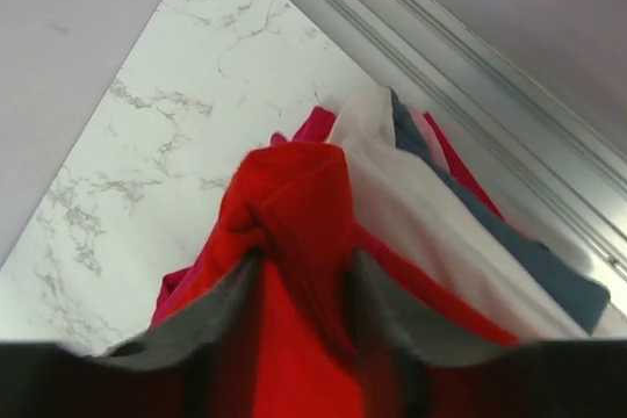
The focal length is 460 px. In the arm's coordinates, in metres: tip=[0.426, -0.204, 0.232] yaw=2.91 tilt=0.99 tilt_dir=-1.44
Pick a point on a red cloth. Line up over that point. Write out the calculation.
Red cloth: at (276, 209)
Spot straight below the gripper: (306, 261)
Offset right in the picture ≈ -0.002 m
Offset up in the picture ≈ 0.017 m
Picture right, in the arm's axes = (cos(yaw), sin(yaw)) = (cos(2.91), sin(2.91)) = (-0.973, 0.230)
Picture up, in the arm's axes = (-sin(yaw), cos(yaw)) = (-0.230, -0.973)
Move = offset right · picture right + offset up · picture up = -0.002 · (-0.973, 0.230) + 0.017 · (-0.230, -0.973) = (-0.002, -0.017) m
New position = tip + move = (0.426, -0.204) + (-0.002, -0.017) = (0.424, -0.221) m
Length of the move = √((-0.002)² + (-0.017)²) = 0.017 m
Lined up already (within 0.02 m)? 0.017 < 0.02, so yes
